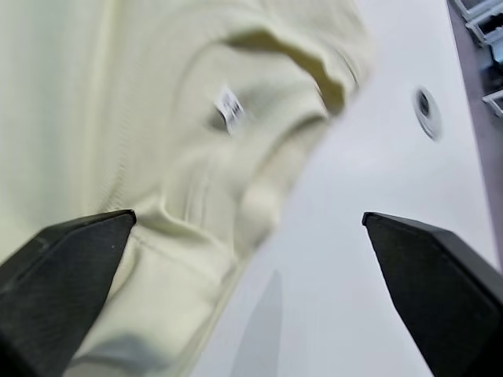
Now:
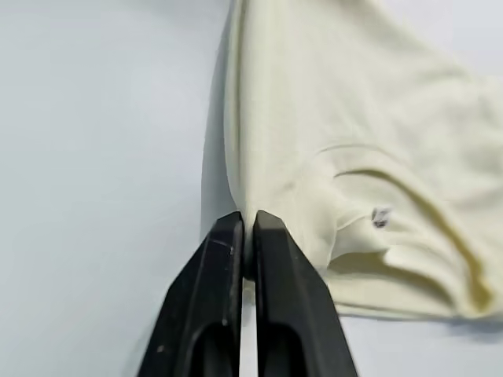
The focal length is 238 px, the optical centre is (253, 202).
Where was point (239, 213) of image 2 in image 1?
on the gripper
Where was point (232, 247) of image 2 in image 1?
on the gripper
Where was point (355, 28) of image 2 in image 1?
out of view
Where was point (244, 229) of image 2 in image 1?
on the gripper
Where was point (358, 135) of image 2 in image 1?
out of view
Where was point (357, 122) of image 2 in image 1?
out of view
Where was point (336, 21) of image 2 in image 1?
out of view
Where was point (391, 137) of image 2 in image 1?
out of view
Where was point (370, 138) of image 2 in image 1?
out of view
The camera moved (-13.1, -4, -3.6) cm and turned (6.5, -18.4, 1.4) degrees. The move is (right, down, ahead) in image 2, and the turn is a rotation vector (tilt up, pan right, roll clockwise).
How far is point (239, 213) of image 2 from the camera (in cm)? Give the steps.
Match in image 1: it moves with the camera, so can't triangulate
Estimated depth ≈ 8.9 cm
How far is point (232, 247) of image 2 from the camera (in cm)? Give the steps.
Match in image 1: it moves with the camera, so can't triangulate
Estimated depth ≈ 7.0 cm
